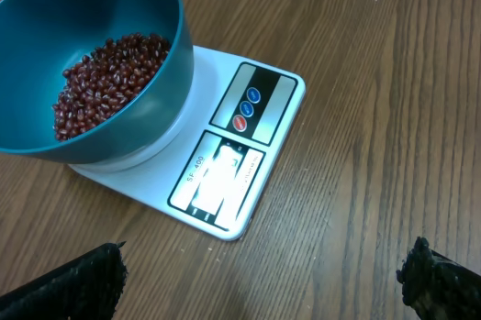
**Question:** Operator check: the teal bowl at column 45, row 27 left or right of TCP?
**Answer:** Left, judging by the image.

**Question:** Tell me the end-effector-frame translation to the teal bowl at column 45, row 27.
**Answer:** Move 7.5 inches left, 2.4 inches up and 7.9 inches forward.

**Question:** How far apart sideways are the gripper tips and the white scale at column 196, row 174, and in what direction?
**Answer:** Estimate: 2.3 inches left.

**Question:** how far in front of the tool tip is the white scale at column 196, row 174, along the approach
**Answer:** The white scale at column 196, row 174: 5.3 inches.

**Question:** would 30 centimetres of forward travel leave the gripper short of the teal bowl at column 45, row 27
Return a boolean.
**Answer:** false

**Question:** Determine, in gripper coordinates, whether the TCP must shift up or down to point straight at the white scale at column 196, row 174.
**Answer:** It's down in the gripper's frame.

